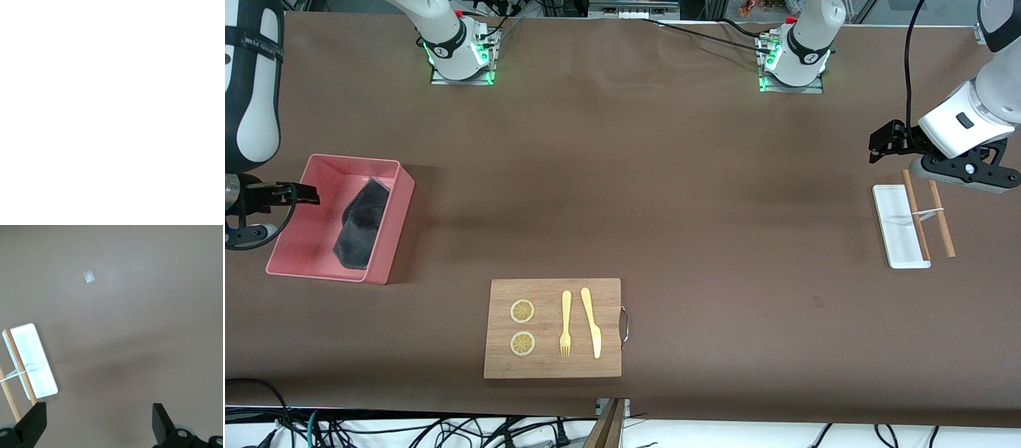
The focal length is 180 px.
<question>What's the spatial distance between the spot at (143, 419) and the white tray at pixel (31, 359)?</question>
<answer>about 42 cm</answer>
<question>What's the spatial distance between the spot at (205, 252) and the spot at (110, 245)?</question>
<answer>about 27 cm</answer>
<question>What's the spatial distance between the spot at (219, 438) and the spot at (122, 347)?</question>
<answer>about 47 cm</answer>
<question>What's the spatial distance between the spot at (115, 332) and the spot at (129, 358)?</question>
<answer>about 10 cm</answer>
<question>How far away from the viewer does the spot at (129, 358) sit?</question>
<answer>about 57 cm</answer>
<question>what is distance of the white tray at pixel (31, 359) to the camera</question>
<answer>about 57 cm</answer>
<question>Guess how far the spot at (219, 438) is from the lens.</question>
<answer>about 10 cm</answer>
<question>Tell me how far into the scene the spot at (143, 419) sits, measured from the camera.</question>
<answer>about 60 cm</answer>
